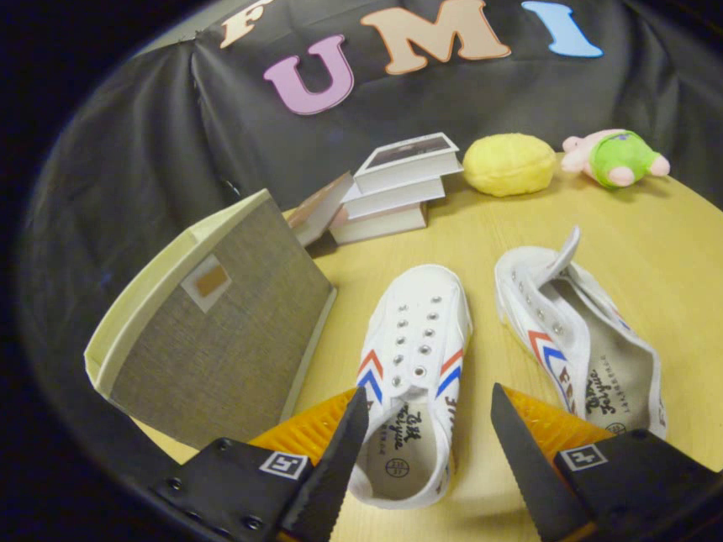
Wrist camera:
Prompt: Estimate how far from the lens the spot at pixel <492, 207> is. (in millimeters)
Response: 402 millimeters

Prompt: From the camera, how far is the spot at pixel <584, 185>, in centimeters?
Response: 34.6 centimeters

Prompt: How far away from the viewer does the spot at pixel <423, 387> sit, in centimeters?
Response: 16.2 centimeters

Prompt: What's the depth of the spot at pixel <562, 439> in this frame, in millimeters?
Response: 62 millimeters

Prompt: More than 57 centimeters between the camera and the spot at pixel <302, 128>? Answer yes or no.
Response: Yes

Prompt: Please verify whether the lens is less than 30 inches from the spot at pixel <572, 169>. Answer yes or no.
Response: Yes

